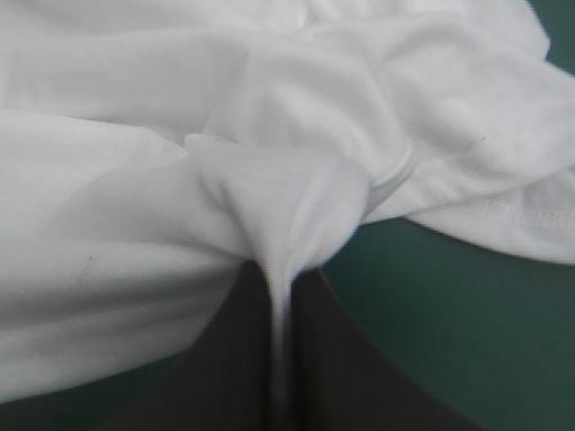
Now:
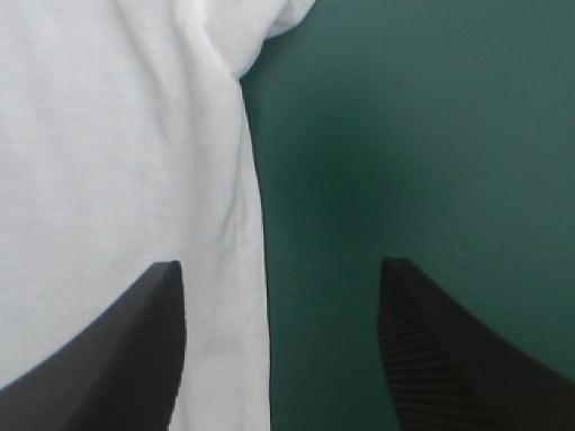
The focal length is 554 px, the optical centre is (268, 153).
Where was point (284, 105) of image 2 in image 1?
out of view
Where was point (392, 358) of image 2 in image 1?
on the gripper
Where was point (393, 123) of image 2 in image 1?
out of view
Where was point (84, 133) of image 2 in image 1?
out of view
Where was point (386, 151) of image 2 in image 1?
out of view
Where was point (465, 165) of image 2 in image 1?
out of view
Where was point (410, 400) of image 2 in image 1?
on the gripper
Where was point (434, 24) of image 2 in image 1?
out of view
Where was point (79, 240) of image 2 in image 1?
out of view
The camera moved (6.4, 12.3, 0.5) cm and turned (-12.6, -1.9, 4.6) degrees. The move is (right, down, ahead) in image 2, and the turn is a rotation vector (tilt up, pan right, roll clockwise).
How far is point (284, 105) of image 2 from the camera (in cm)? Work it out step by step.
Same point in image 1: out of view, so can't triangulate
Depth by eye ≈ 22.5 cm
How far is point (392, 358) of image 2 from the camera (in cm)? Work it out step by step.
Same point in image 1: it moves with the camera, so can't triangulate
Depth by eye ≈ 10.9 cm
